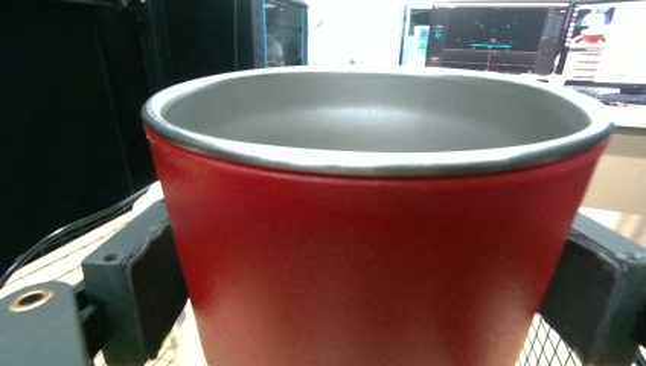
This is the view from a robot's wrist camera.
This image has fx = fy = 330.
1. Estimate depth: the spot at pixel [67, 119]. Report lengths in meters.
1.064 meters.
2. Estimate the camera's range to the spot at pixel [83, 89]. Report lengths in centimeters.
109.3 centimeters.
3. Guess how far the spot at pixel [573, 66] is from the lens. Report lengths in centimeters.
155.7 centimeters.
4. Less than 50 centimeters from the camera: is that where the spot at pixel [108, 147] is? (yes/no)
No.
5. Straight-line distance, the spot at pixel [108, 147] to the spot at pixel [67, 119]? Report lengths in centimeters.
17.0 centimeters.
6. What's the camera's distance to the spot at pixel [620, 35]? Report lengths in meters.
1.466 meters.
